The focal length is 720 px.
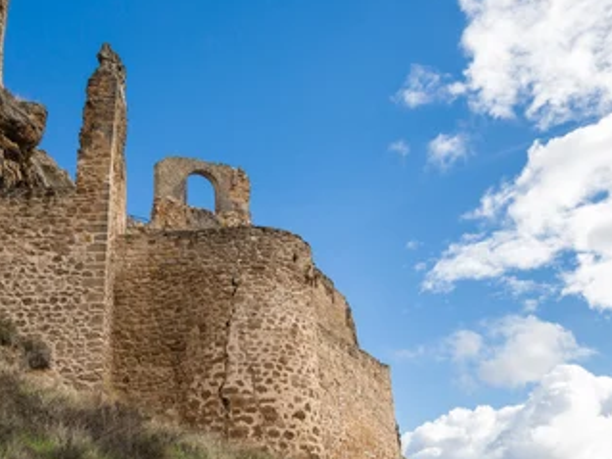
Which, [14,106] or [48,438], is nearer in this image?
[48,438]

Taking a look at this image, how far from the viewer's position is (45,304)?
43.8 ft

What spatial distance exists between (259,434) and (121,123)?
7297 mm

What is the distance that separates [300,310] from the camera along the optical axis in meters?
14.9

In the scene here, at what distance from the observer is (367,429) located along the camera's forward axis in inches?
793

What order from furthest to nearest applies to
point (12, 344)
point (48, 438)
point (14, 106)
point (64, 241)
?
point (14, 106), point (64, 241), point (12, 344), point (48, 438)

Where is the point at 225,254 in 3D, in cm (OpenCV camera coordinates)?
(-170, 53, 1491)

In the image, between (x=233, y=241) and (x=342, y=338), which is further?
(x=342, y=338)

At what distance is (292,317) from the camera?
48.1ft

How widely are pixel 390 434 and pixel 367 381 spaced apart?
8.16 feet

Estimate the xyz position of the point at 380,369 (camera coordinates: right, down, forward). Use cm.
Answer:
(233, 445, 2300)

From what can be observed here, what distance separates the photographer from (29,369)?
11.4 metres

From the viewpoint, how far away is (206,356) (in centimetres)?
1395

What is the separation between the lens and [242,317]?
14244 mm

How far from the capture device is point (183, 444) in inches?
359

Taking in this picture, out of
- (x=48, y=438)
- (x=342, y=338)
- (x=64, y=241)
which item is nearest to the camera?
(x=48, y=438)

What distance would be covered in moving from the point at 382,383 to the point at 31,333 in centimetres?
1266

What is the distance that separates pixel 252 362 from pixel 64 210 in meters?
4.86

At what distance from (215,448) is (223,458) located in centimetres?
74

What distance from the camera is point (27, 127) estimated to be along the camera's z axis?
1695 cm

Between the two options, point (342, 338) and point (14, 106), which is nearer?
point (14, 106)

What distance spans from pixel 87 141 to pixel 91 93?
113cm

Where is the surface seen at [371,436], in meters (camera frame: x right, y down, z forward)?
(1.80, 5.83, 20.28)
